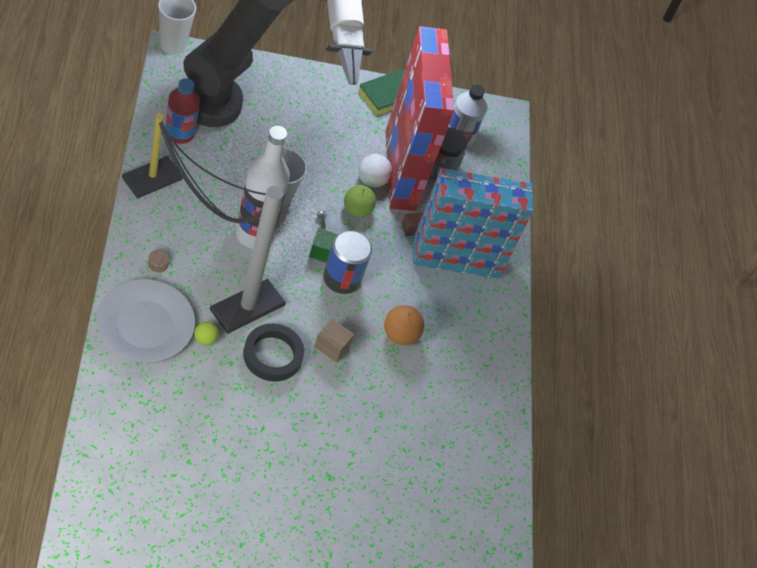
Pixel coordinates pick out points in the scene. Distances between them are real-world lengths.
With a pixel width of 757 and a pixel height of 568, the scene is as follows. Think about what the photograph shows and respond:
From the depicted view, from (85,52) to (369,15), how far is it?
32.65 inches

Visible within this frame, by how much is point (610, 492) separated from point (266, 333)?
44.82 inches

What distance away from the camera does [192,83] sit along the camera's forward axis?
2.622 m

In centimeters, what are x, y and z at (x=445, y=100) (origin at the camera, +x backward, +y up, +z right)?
(-250.5, 33.5, 12.2)

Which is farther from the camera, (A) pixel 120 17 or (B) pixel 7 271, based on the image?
(A) pixel 120 17

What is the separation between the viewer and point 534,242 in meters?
3.623

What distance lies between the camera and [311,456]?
2.395m

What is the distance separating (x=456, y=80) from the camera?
3892 millimetres

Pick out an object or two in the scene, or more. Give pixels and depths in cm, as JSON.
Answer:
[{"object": "cup", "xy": [175, 24], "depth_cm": 275.7}, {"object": "plate", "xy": [145, 320], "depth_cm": 247.2}]

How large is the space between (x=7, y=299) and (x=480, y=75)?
4.923ft

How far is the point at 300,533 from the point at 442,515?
0.254 m

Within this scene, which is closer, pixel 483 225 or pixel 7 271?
pixel 483 225

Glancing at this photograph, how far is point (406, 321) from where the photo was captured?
8.240ft

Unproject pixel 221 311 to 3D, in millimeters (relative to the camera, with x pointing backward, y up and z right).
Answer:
(-2503, -51, -286)

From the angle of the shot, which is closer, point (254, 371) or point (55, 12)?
point (254, 371)

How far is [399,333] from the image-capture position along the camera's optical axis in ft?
8.245

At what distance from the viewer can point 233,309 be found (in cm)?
251.1

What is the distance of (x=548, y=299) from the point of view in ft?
11.571
